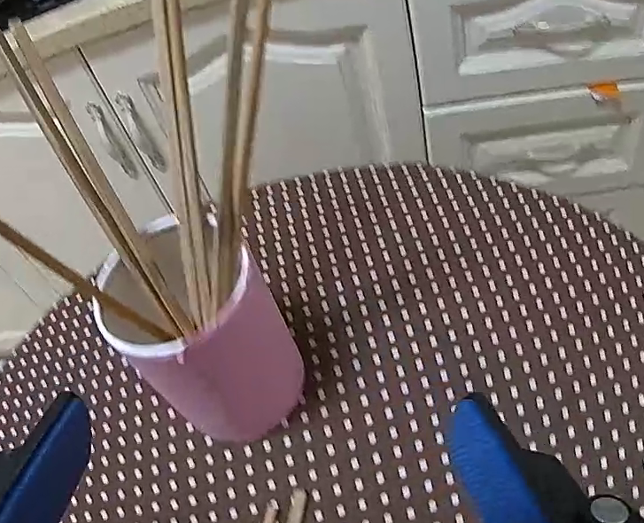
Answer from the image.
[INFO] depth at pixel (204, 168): 76 cm
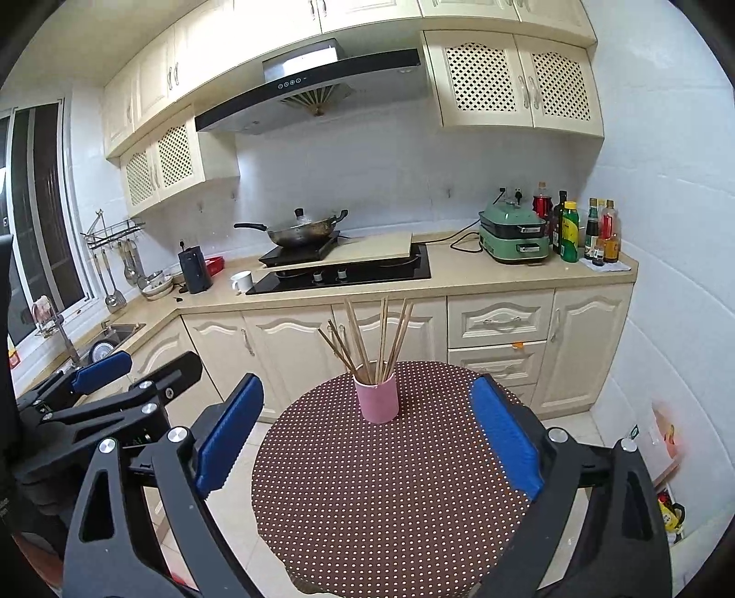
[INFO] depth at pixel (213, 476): 7 cm
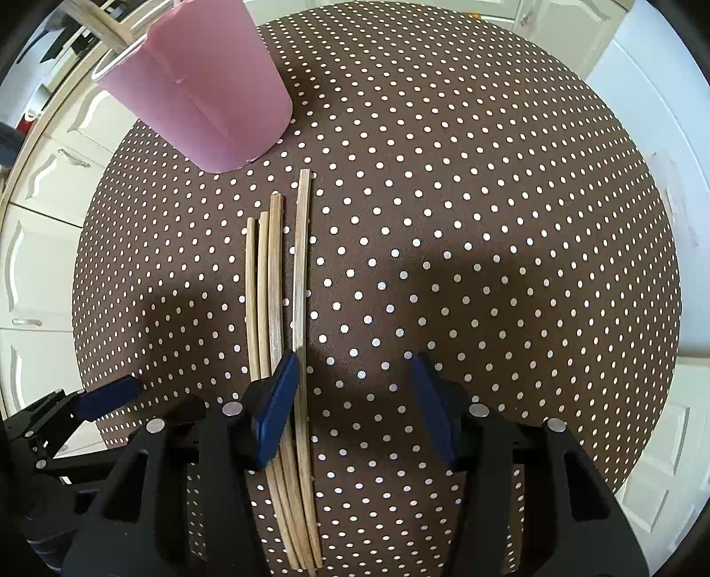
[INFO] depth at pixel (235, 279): 14 cm
